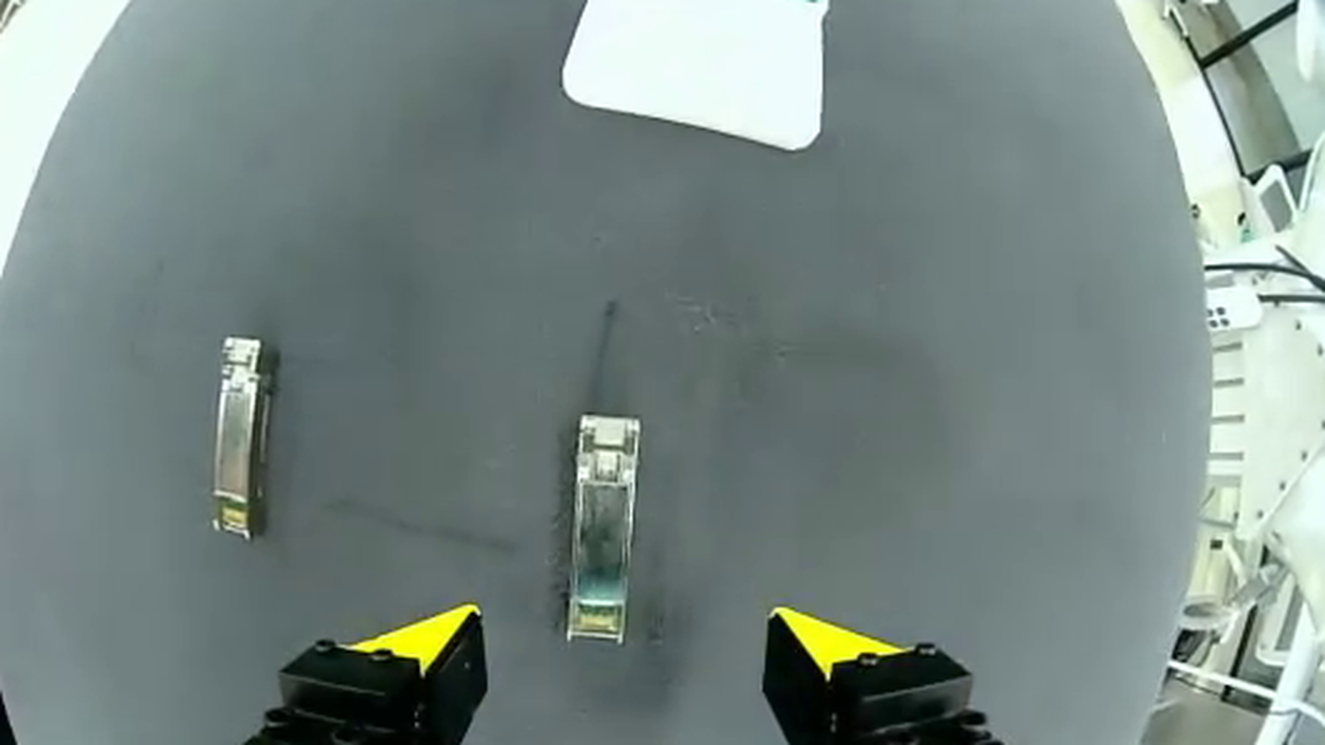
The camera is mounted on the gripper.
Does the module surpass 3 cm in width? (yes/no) no
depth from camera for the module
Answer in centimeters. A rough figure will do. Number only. 13
